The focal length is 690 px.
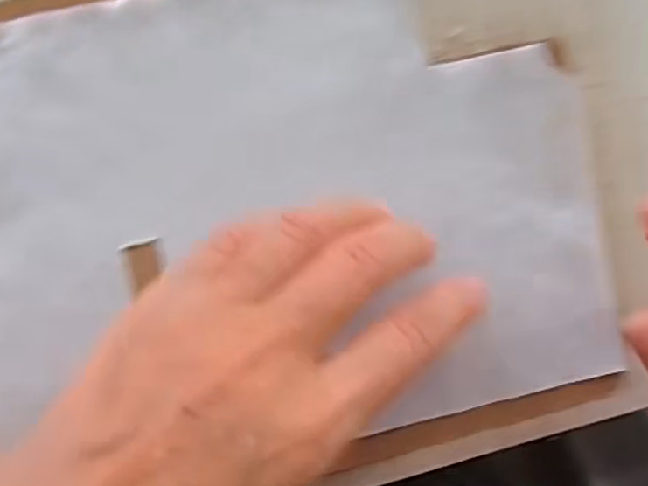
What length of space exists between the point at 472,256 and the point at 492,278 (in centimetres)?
1.2

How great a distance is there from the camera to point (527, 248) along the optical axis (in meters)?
0.271

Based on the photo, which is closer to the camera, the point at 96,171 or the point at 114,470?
the point at 114,470

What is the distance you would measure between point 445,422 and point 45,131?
189 millimetres

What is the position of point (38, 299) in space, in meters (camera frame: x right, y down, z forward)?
(-0.103, 0.020, 0.251)

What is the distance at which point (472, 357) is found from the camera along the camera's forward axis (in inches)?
10.90

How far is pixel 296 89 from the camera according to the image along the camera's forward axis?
10.10 inches

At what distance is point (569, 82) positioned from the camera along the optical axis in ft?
0.858

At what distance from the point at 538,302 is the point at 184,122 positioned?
154 millimetres

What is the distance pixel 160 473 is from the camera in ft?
0.592

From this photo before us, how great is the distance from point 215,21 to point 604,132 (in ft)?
0.504

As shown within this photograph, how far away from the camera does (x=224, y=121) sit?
254 mm

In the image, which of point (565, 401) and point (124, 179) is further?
point (565, 401)

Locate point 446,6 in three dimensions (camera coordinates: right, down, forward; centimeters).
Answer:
(4.6, -8.9, 26.0)

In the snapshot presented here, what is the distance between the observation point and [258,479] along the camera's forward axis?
7.08 inches

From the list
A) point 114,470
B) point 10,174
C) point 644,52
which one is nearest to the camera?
point 114,470

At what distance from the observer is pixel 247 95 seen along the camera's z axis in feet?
0.834

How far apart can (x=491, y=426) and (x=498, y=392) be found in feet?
0.048

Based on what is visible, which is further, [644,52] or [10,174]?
[644,52]

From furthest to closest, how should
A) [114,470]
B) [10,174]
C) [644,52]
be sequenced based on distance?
[644,52]
[10,174]
[114,470]

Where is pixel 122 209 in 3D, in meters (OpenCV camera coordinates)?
(-0.073, -0.012, 0.253)

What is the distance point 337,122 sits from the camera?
0.261m
